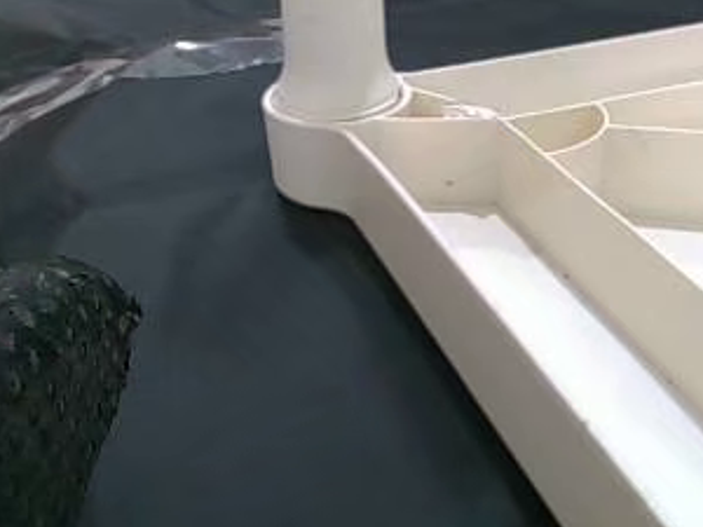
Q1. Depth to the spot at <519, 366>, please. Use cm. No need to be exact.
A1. approx. 22 cm

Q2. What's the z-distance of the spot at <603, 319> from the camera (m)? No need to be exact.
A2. approx. 0.28 m

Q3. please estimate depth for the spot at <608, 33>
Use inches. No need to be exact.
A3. approx. 19 in

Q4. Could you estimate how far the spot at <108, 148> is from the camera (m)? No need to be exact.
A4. approx. 0.39 m

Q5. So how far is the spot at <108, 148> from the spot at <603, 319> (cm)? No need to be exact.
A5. approx. 22 cm

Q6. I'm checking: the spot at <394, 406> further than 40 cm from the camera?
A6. no

